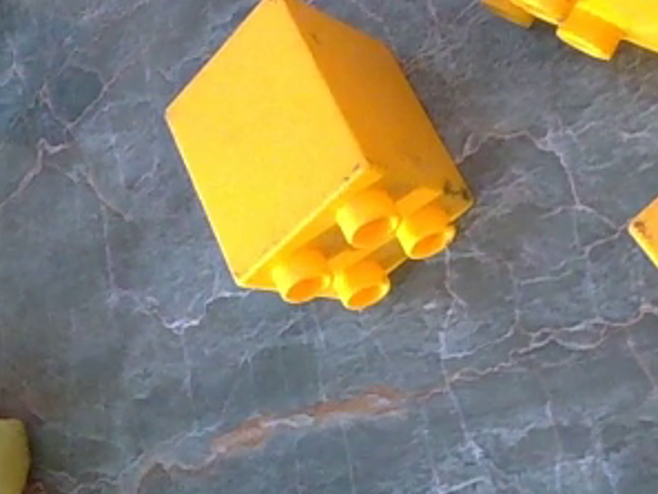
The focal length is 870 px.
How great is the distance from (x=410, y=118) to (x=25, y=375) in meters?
0.140

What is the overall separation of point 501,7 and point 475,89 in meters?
0.018

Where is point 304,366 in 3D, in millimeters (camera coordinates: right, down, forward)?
(-5, 24, 174)

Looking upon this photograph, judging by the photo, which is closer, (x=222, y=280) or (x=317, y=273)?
(x=317, y=273)

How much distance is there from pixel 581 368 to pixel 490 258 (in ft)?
0.084

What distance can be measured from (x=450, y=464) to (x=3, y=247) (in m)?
0.157

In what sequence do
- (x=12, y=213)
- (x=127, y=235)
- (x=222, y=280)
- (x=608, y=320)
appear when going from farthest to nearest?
1. (x=12, y=213)
2. (x=127, y=235)
3. (x=222, y=280)
4. (x=608, y=320)

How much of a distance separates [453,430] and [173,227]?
0.288 ft

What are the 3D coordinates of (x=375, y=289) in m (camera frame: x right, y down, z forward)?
(0.009, 0.008, 0.158)

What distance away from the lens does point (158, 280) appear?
0.207 meters

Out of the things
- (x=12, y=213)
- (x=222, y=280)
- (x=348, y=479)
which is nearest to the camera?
(x=348, y=479)

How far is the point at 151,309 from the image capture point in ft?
0.678

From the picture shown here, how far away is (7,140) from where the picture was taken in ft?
0.841

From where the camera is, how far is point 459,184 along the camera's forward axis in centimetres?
15.2

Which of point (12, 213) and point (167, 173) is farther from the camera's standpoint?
point (12, 213)

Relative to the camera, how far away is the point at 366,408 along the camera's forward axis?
163 millimetres

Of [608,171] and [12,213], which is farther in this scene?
[12,213]

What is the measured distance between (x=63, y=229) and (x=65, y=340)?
0.096 feet

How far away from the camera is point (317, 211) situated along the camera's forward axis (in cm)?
13.4

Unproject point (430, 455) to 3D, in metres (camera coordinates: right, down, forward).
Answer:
(0.018, 0.037, 0.152)

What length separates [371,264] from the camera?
0.155 meters

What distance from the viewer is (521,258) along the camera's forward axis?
14.5 centimetres

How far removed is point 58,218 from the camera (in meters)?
0.236
